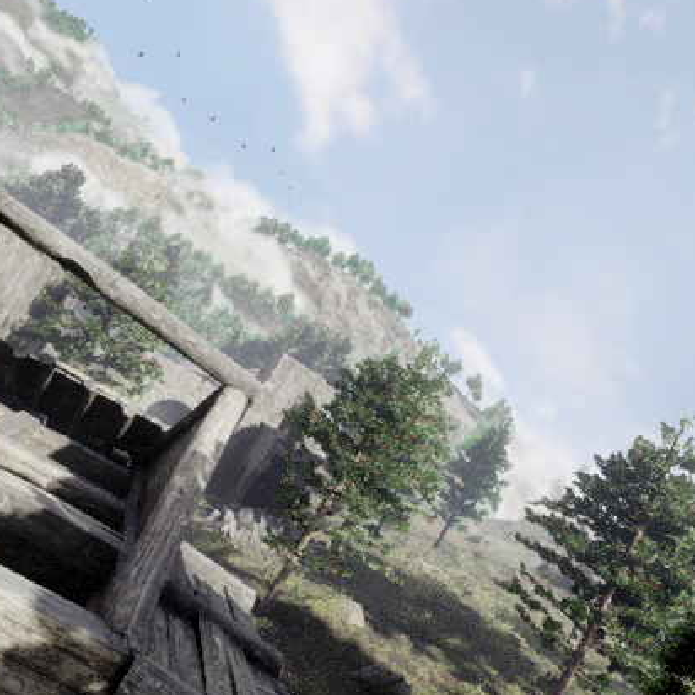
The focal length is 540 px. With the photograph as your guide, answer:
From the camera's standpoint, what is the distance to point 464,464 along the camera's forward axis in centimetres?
4390

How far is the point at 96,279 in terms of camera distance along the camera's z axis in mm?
8764

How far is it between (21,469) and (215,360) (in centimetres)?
328

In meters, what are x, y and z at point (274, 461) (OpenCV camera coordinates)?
(-4.73, 7.46, 34.68)

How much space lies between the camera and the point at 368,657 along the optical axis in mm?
16927

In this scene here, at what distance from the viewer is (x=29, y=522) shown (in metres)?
6.29

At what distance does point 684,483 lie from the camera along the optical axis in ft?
62.2

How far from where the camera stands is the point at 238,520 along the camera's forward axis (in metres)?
24.8

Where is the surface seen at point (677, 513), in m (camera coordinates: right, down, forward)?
(10.78, 5.48, 17.26)

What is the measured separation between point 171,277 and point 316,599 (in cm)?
4949

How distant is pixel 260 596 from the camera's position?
57.4ft

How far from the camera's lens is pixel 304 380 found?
3552cm

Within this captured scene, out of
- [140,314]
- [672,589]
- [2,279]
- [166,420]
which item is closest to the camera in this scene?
[140,314]

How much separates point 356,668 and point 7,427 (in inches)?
489

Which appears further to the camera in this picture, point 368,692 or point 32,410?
point 368,692

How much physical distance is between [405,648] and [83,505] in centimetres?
1535

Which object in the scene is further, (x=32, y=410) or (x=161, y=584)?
(x=32, y=410)

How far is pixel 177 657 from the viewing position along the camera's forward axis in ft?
18.1

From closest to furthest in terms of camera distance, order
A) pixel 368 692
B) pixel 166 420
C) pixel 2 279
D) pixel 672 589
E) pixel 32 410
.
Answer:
pixel 32 410 < pixel 368 692 < pixel 2 279 < pixel 672 589 < pixel 166 420

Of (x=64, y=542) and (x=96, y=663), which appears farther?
(x=64, y=542)

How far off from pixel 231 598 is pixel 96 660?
4462 millimetres

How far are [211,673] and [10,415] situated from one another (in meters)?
6.65

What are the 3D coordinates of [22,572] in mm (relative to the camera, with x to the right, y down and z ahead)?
(-3855, 2694, 6368)
